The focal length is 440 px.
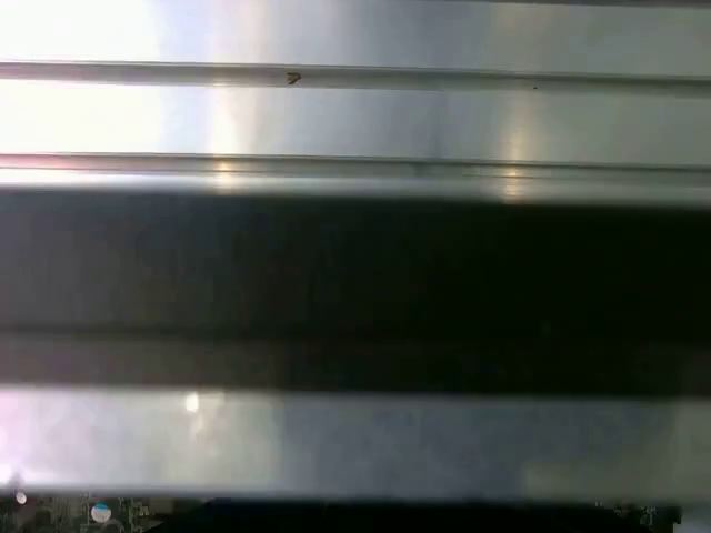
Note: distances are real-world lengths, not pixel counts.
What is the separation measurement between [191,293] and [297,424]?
0.236 feet

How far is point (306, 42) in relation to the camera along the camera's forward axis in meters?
0.197

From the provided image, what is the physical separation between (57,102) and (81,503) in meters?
0.175

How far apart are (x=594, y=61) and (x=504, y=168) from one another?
0.063 meters

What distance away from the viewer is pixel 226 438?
186 millimetres

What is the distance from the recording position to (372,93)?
200 millimetres

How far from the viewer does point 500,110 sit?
0.657ft

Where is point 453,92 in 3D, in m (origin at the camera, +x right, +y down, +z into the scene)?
(0.046, -0.082, 0.200)

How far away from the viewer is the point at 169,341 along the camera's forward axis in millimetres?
187

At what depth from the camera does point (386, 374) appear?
0.185 meters

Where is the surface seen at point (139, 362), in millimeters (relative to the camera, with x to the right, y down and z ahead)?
(-91, 38, 186)

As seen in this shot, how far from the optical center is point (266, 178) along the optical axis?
0.193 meters

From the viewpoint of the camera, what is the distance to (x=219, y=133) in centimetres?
20.1

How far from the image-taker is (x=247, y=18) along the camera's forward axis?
196 millimetres

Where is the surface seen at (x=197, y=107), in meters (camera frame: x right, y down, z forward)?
(-0.071, -0.076, 0.200)

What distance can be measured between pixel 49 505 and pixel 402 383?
6.14 inches

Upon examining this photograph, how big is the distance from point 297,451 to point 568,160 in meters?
0.178

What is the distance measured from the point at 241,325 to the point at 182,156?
8.3 cm
